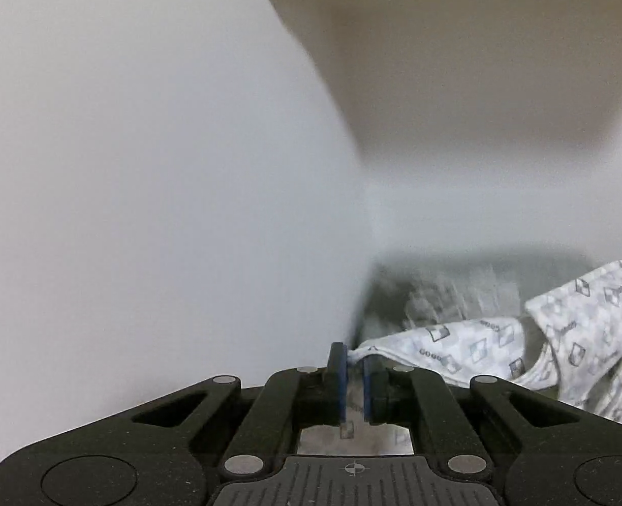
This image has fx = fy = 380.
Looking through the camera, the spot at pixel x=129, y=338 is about 198 millimeters away.
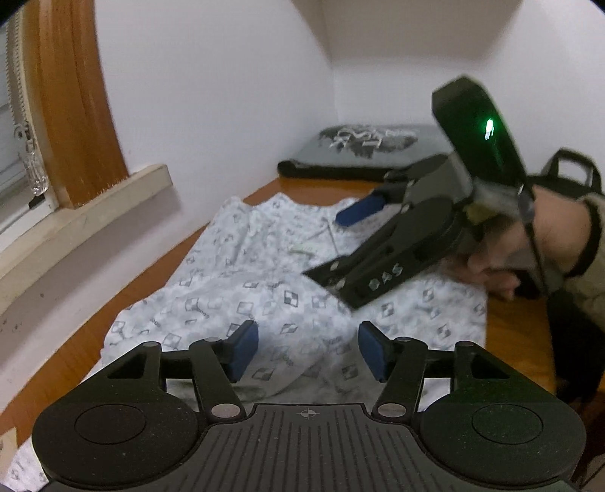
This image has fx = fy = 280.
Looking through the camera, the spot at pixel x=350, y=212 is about 259 millimeters away.
